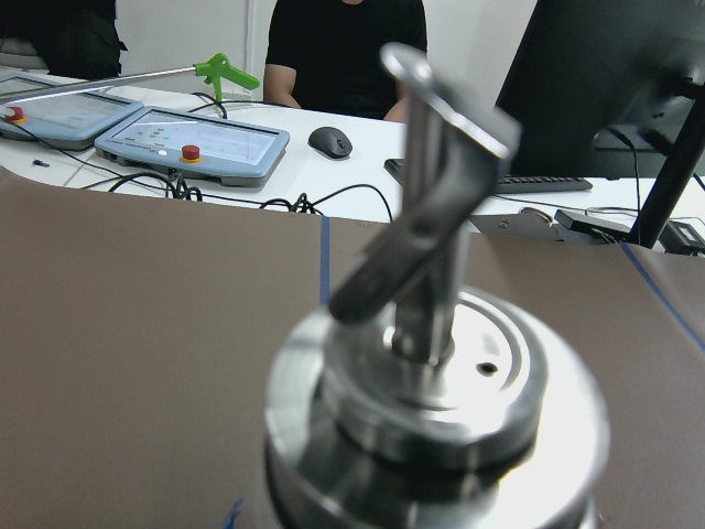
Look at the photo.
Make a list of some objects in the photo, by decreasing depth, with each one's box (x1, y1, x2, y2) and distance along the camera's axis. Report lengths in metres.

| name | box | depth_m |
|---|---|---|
| green air blow gun | [194, 53, 260, 101] | 1.106 |
| black computer mouse | [308, 127, 352, 160] | 1.051 |
| black keyboard | [384, 159, 593, 194] | 1.012 |
| black power adapter | [659, 220, 705, 256] | 0.899 |
| black computer monitor | [497, 0, 705, 246] | 0.669 |
| silver metal grinder | [265, 44, 609, 529] | 0.157 |

